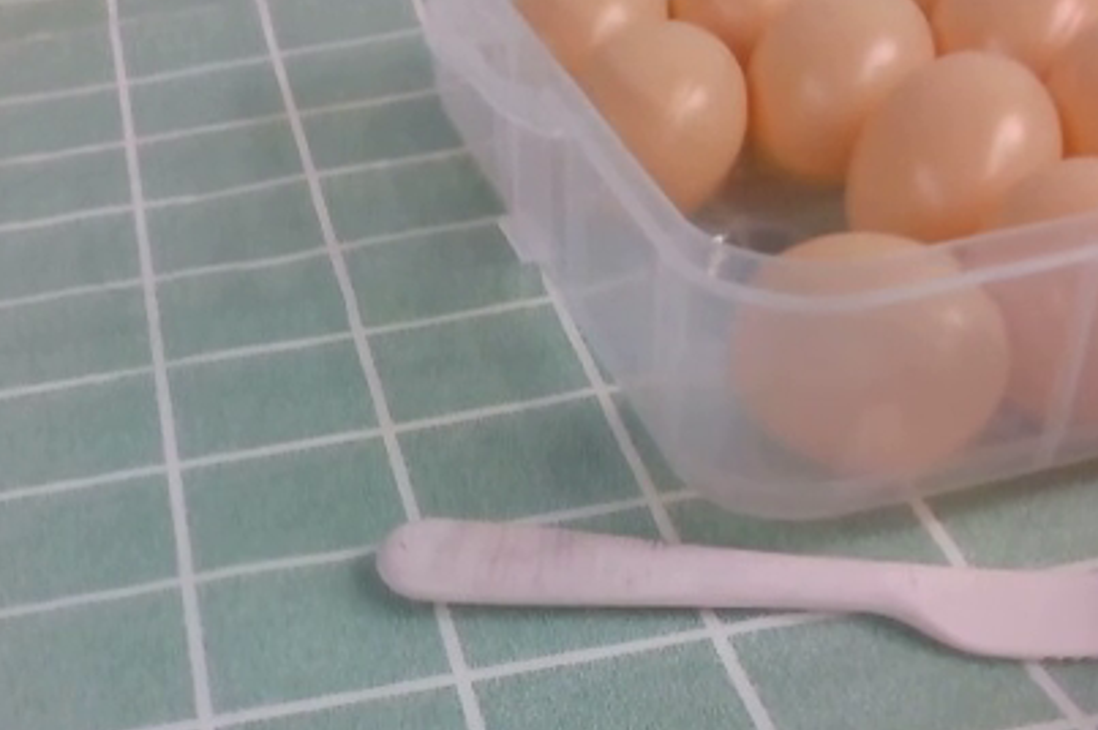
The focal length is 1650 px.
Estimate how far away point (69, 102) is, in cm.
51.6
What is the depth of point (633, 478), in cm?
34.0
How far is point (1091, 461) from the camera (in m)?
0.325
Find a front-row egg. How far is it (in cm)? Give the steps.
Location: (663, 83)
Edge pixels: (625, 30), (732, 168)
Apparent size = √((732 − 625)² + (168 − 30)²) = 175 px
True size ≈ 4.1 cm
Depth = focal length × true size / apparent size = 1650 × 4.1 / 175 = 38.7 cm
